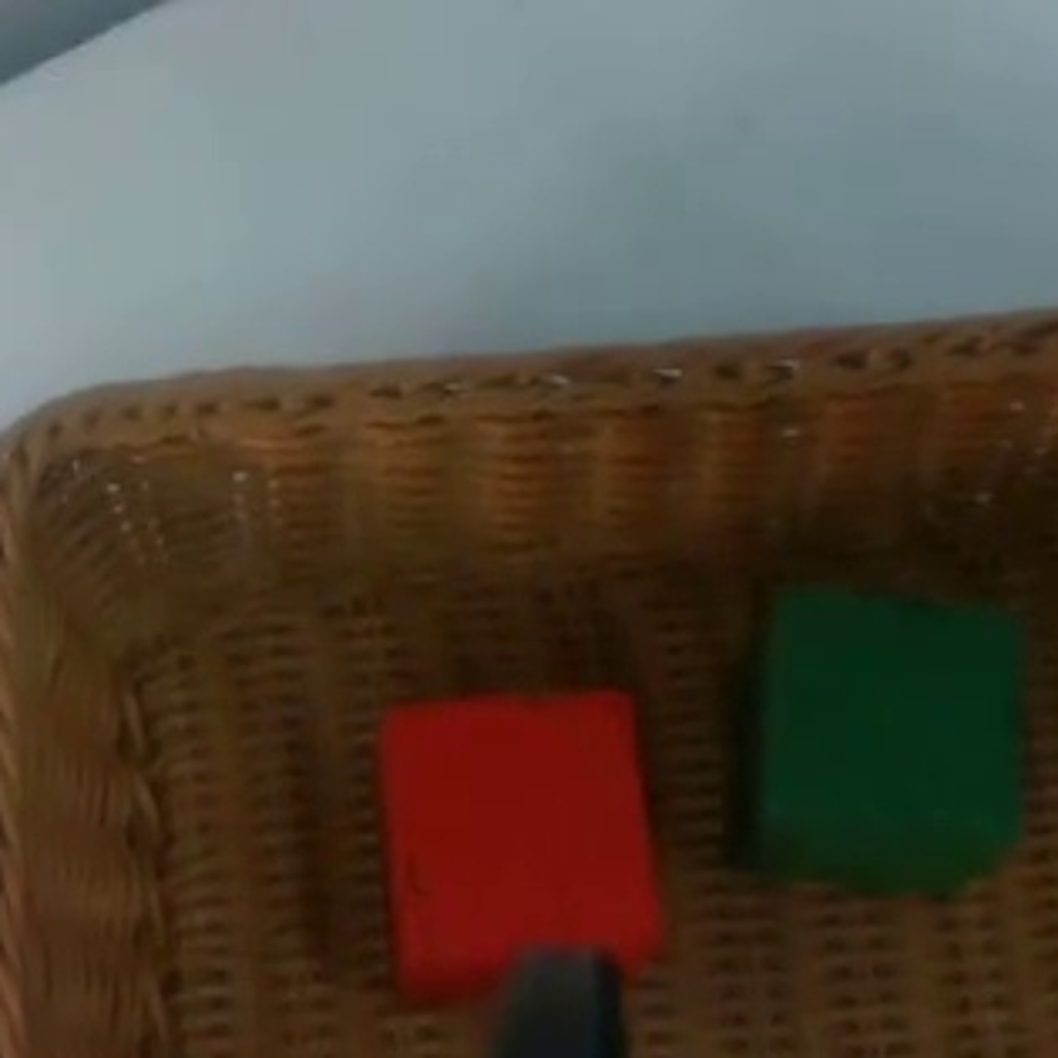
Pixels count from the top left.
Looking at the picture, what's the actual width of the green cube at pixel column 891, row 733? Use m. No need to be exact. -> About 0.05 m across.
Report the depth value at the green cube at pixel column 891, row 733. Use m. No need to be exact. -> About 0.40 m from the camera.
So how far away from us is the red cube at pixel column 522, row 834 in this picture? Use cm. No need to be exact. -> About 39 cm.
